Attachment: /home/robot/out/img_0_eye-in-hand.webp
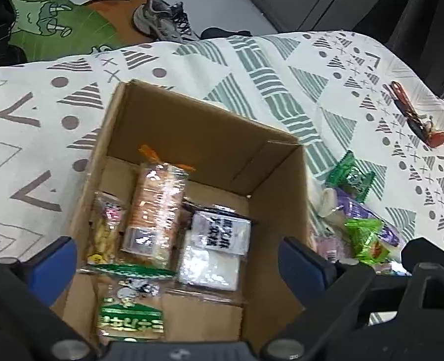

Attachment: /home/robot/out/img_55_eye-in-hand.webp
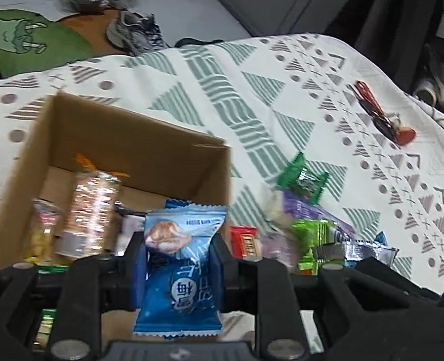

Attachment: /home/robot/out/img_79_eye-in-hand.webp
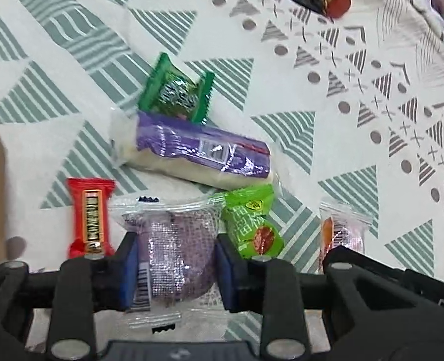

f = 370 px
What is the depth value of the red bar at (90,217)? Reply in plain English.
It's about 224 mm away.
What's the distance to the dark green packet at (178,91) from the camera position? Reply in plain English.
The camera is 277 mm from the dark green packet at (178,91).
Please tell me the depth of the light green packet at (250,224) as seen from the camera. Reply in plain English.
Around 242 mm.
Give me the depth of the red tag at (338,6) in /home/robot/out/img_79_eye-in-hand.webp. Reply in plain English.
447 mm from the camera.
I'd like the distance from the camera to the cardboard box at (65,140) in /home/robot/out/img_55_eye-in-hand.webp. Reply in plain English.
I'd estimate 293 mm.
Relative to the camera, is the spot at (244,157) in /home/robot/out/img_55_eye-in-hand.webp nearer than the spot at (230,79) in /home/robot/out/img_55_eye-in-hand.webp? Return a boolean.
true
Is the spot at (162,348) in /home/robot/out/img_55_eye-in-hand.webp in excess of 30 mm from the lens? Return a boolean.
true
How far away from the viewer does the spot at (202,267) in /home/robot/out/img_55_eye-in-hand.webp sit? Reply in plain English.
135 mm or so.
